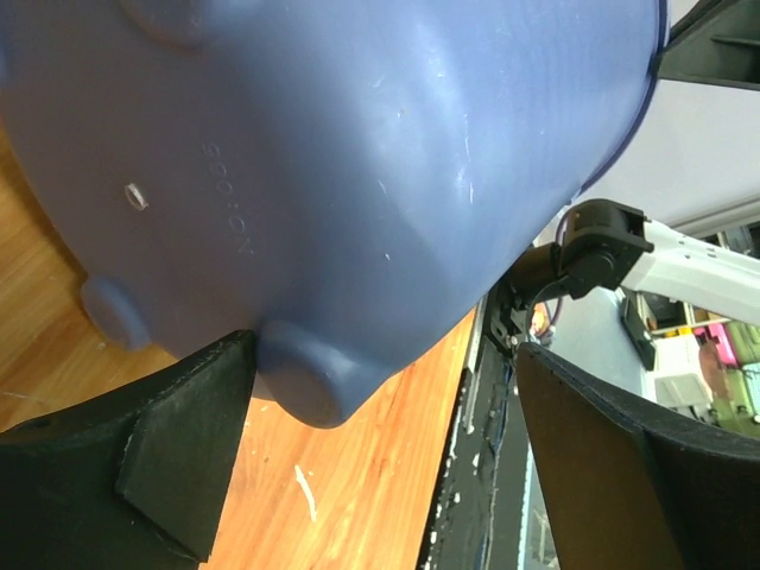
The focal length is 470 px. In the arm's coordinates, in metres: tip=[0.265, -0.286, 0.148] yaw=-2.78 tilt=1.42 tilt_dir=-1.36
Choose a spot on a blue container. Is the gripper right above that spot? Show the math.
Blue container: pixel (356, 131)
Where the gripper would land: (385, 346)
Gap right in the picture ≈ -0.050 m
Gap up in the picture ≈ 0.029 m
Picture right, in the arm's axes = (cos(yaw), sin(yaw)) = (cos(-2.78), sin(-2.78)) = (-0.935, -0.354)
Picture up, in the arm's axes = (-sin(yaw), cos(yaw)) = (0.354, -0.935)
Move = gap right × picture right + gap up × picture up = -0.050 × (-0.935, -0.354) + 0.029 × (0.354, -0.935) = (0.057, -0.009) m
Target = tip + move = (0.265, -0.286) + (0.057, -0.009) = (0.322, -0.295) m
Distance to move = √(0.057² + (-0.009)²) = 0.058 m
Lined up (within 0.02 m)? 0.058 ≥ 0.02, so no
